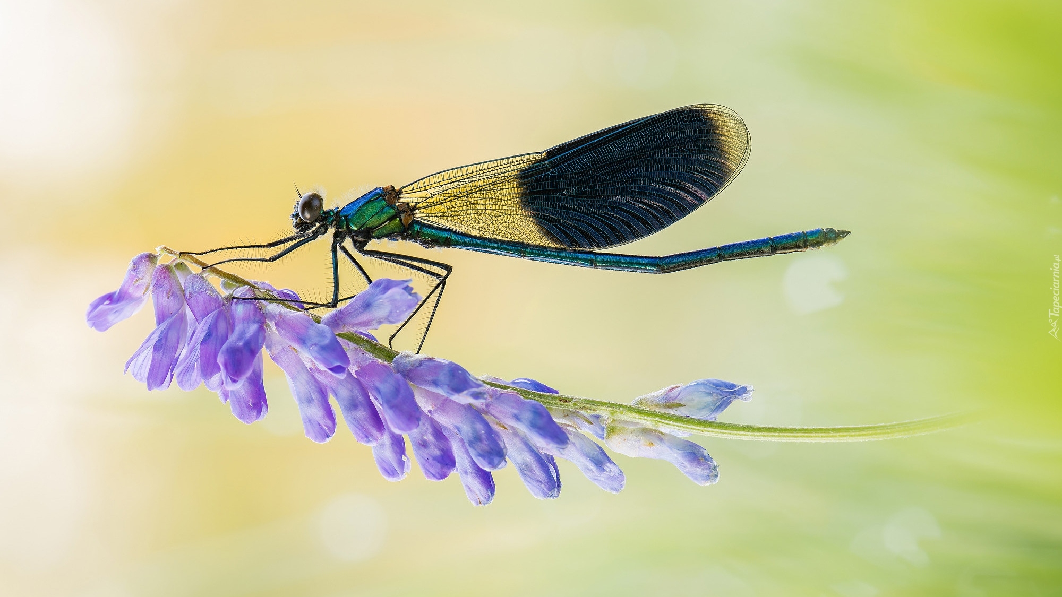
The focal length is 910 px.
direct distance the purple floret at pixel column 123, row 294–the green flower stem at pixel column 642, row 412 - 4.6 cm
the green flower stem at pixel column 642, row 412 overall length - 6.0 cm
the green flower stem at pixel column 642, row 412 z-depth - 7.0 cm
